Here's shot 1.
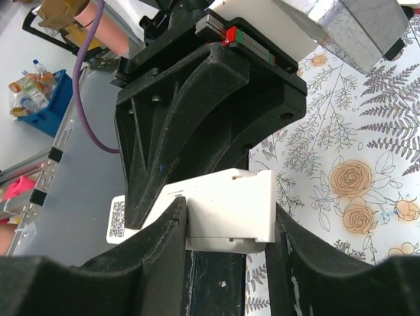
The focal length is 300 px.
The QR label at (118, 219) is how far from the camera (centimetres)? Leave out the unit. 20.5
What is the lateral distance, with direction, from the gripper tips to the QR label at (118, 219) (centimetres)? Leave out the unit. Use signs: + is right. -7.6
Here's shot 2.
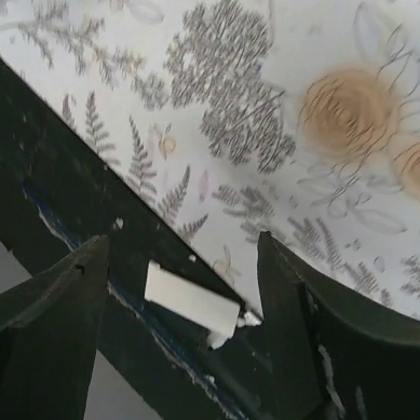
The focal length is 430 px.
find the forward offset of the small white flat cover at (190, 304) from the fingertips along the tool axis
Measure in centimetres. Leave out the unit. 3.0
